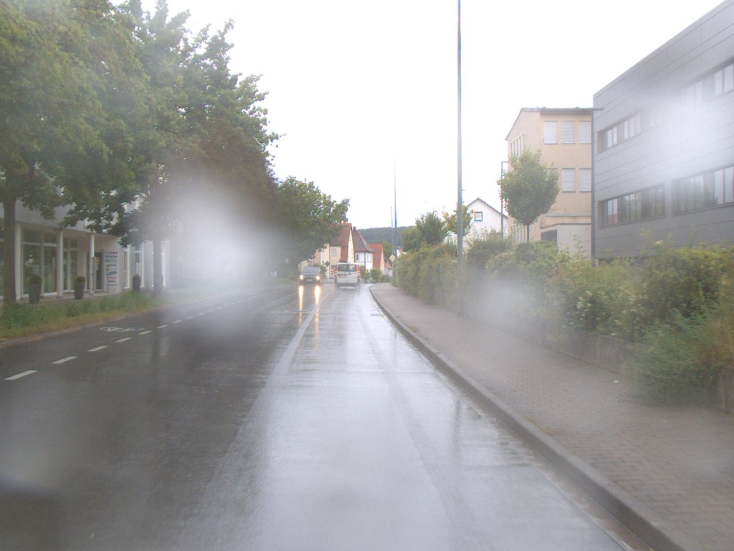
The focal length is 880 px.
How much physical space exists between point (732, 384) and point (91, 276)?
4021 cm

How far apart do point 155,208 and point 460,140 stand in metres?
13.9

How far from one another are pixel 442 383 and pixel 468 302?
1295cm

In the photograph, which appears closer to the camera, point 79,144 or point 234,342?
point 79,144

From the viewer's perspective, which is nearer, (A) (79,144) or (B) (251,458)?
(B) (251,458)

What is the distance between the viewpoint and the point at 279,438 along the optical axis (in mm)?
7911

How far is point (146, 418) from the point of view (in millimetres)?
8769

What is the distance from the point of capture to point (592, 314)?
13036 millimetres

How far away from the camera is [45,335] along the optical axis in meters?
17.4

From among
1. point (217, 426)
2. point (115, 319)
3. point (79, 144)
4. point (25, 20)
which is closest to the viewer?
point (217, 426)

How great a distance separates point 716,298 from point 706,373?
75cm

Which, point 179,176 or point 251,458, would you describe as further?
point 179,176

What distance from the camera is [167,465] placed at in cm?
681

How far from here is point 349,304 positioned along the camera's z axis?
62.4 m

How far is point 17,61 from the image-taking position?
10.3 meters

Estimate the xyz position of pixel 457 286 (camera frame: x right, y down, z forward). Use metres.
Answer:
(2.88, 0.31, 28.20)

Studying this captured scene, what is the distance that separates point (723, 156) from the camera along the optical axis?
36.0 metres

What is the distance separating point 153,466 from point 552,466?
3135 millimetres

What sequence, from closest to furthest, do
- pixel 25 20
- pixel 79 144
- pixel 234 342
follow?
pixel 25 20 → pixel 79 144 → pixel 234 342

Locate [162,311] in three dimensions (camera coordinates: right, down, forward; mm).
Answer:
(-6811, 1131, 29129)

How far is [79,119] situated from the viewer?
14065mm

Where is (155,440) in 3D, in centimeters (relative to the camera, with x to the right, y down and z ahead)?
(-189, 140, 782)

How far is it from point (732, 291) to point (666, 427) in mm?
2016
